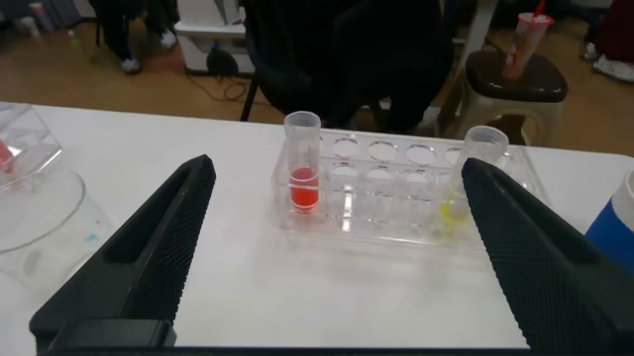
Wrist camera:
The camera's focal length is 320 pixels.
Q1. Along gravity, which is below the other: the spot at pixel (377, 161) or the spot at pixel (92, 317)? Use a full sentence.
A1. The one that's lower is the spot at pixel (377, 161).

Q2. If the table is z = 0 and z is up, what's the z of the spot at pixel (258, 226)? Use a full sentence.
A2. Relative to the table, the height of the spot at pixel (258, 226) is 0.0 cm.

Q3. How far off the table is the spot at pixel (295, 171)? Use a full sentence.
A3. The spot at pixel (295, 171) is 7.1 cm above the table.

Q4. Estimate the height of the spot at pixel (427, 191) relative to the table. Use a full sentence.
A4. Measured up from the table, the spot at pixel (427, 191) is at 4.3 cm.

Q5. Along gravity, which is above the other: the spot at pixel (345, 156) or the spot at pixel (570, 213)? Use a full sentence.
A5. The one that's higher is the spot at pixel (345, 156).

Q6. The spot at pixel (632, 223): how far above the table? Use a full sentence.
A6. The spot at pixel (632, 223) is 7.3 cm above the table.

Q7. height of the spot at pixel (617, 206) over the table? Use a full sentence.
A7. Measured up from the table, the spot at pixel (617, 206) is at 7.4 cm.

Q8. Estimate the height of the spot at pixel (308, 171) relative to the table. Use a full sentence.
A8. The spot at pixel (308, 171) is 7.4 cm above the table.

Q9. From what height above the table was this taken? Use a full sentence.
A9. The camera is 27.9 cm above the table.

